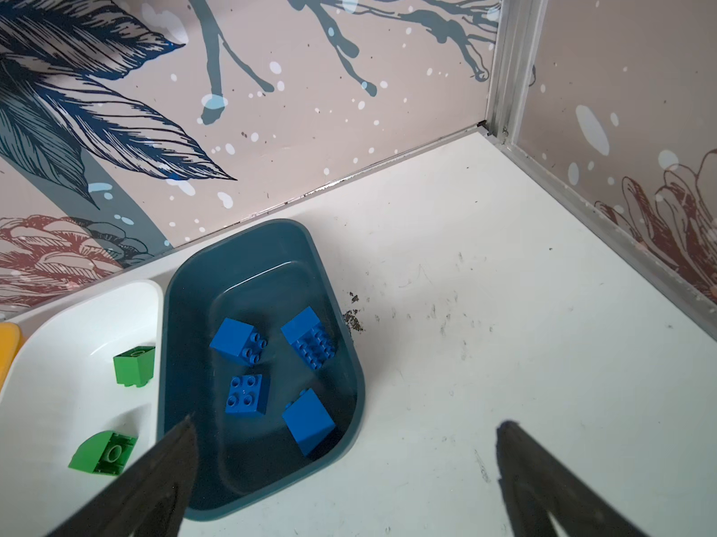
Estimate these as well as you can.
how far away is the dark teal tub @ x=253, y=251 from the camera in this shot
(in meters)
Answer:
roughly 0.359 m
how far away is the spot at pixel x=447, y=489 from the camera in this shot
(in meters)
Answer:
roughly 0.236 m
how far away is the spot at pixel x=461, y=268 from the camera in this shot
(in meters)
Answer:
roughly 0.342 m
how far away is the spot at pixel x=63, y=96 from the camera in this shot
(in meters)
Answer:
roughly 0.321 m
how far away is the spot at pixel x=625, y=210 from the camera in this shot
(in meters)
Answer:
roughly 0.369 m
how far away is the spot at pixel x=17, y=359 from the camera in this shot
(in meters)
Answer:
roughly 0.296 m
